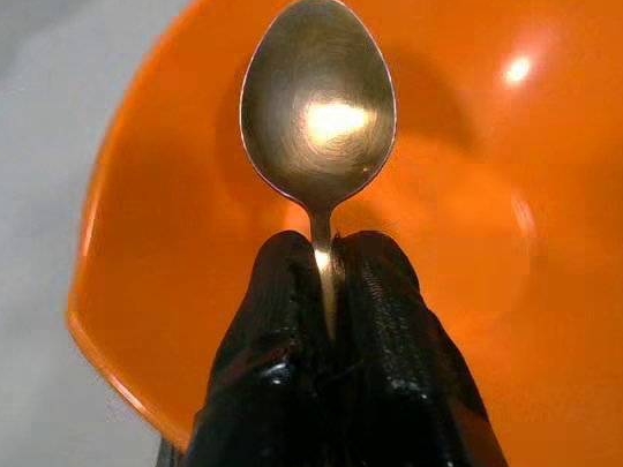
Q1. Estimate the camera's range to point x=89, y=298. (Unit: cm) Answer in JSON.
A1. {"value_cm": 11.1}

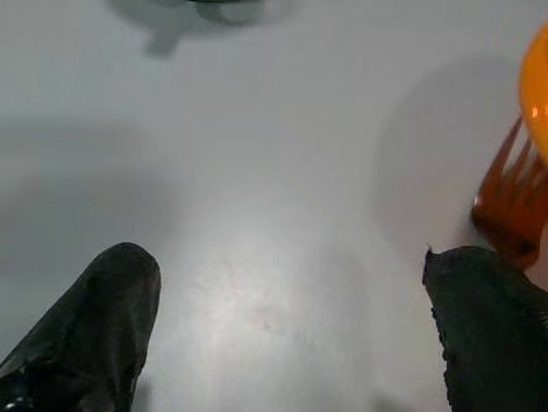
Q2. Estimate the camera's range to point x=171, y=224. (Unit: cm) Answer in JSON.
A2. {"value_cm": 15.5}

